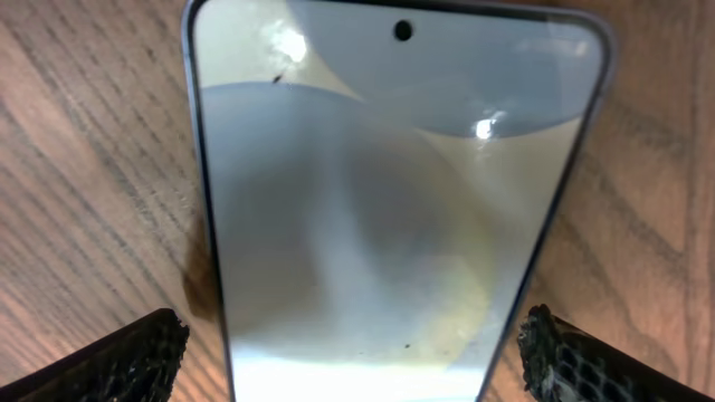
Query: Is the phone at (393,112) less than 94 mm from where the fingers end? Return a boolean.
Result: true
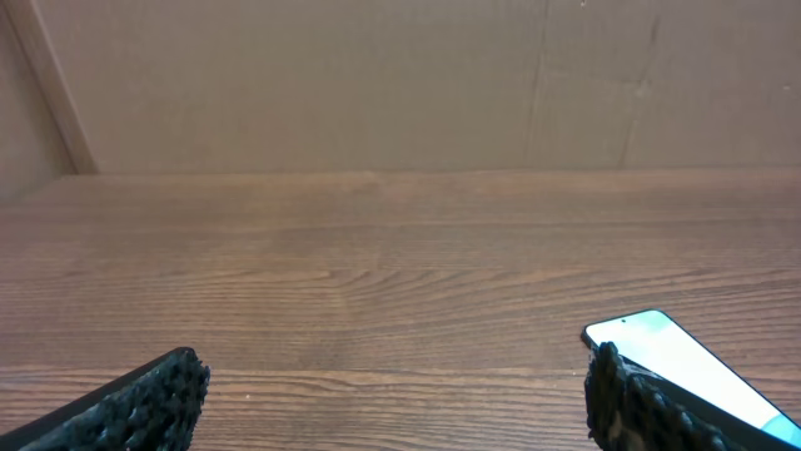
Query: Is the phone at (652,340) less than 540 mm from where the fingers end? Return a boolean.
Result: true
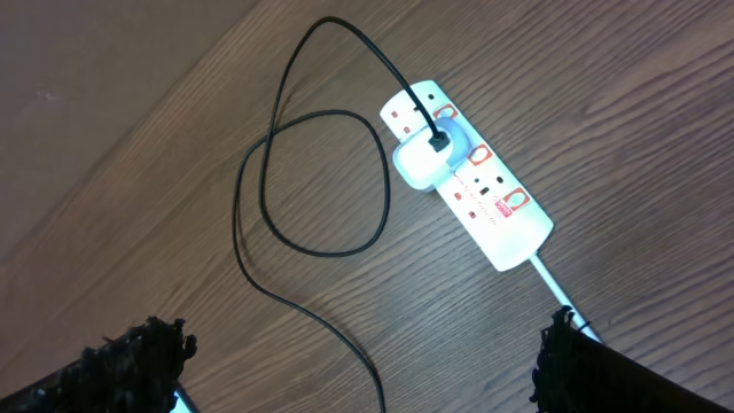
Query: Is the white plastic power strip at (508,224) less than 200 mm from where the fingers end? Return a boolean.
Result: false
